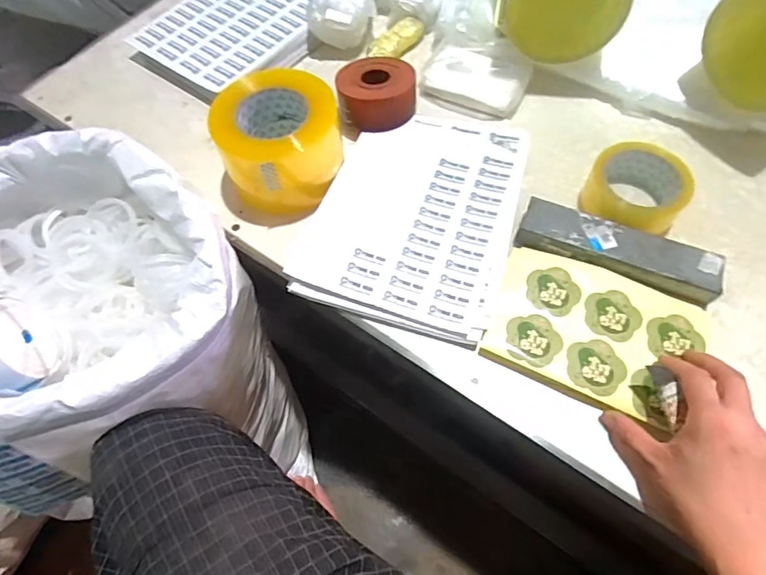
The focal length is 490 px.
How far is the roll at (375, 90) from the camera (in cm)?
60.6
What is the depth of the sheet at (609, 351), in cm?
48.0
